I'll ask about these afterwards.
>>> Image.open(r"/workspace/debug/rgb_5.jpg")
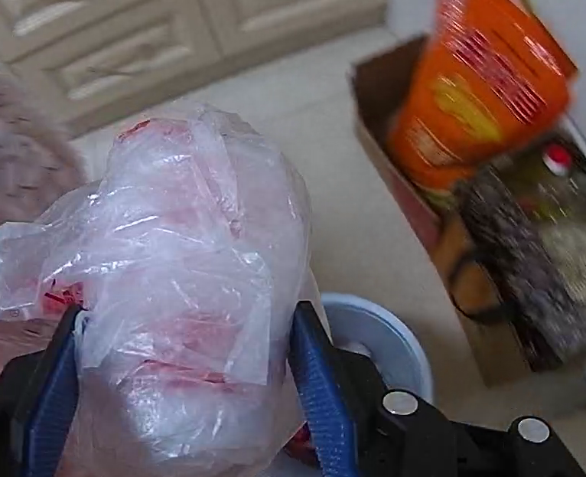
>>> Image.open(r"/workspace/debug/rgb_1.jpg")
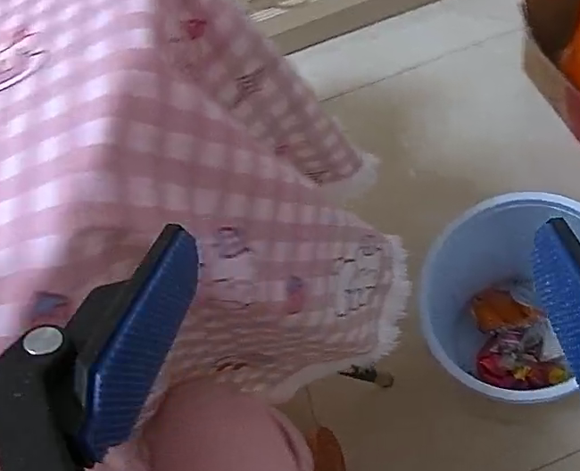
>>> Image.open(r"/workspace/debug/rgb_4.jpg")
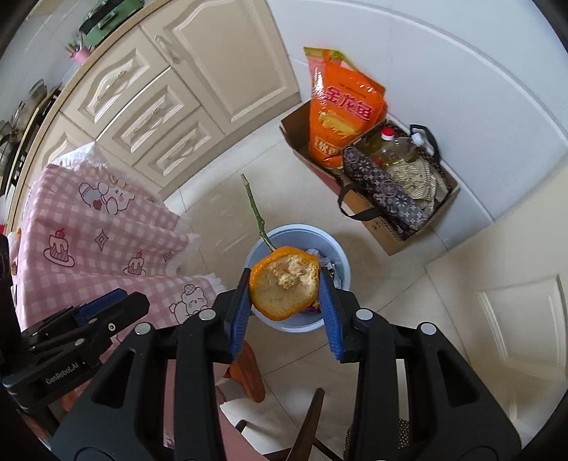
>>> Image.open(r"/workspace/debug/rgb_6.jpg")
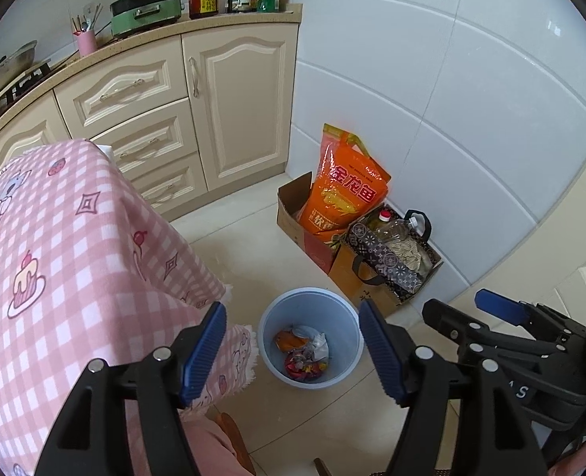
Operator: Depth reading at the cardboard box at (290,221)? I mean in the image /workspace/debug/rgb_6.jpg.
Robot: Around 88.8 centimetres
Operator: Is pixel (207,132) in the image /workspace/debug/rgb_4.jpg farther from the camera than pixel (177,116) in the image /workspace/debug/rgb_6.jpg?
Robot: Yes
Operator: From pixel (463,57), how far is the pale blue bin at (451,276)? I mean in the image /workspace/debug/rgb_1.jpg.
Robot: Around 55.8 centimetres
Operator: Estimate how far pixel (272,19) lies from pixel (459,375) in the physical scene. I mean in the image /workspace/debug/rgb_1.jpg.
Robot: Around 82.0 centimetres
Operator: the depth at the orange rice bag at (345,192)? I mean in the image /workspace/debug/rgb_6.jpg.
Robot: Around 77.9 centimetres
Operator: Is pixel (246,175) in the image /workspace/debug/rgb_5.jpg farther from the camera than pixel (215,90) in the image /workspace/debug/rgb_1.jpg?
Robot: No
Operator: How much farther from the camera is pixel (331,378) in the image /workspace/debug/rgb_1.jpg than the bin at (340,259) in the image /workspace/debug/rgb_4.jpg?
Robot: 39.4 centimetres
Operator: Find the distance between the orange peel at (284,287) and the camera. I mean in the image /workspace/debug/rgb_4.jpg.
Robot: Around 10.9 centimetres
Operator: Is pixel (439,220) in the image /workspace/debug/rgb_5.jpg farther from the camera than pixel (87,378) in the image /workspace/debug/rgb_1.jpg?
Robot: Yes
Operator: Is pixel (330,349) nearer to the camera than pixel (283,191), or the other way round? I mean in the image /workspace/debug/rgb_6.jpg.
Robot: Pixel (330,349)
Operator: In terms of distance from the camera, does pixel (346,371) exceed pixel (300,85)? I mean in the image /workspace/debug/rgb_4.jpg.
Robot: No
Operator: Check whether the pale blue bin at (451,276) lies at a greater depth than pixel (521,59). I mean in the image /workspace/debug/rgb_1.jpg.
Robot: No
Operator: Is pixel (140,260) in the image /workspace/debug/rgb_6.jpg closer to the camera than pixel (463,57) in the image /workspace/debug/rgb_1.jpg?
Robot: Yes
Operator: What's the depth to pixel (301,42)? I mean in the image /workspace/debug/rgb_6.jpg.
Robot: Around 66.9 centimetres
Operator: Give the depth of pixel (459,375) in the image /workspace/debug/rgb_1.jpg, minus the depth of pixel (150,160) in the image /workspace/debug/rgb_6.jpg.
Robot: -16.2 centimetres
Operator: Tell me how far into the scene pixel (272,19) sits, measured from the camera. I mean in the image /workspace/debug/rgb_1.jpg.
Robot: Around 107.6 centimetres
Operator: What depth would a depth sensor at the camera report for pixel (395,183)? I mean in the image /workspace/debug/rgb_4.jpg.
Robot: Around 43.4 centimetres
